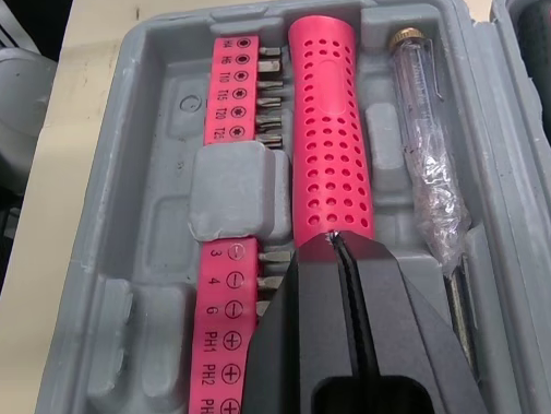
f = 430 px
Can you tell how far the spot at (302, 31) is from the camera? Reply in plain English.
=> The scene depth at the spot at (302, 31) is 0.148 m.
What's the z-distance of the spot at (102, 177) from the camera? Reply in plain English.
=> The scene depth at the spot at (102, 177) is 0.131 m.
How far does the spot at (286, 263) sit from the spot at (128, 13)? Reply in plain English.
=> As the crow flies, the spot at (128, 13) to the spot at (286, 263) is 0.157 m.
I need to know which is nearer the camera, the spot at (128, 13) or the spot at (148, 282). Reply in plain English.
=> Between the spot at (128, 13) and the spot at (148, 282), the one more in the foreground is the spot at (148, 282).
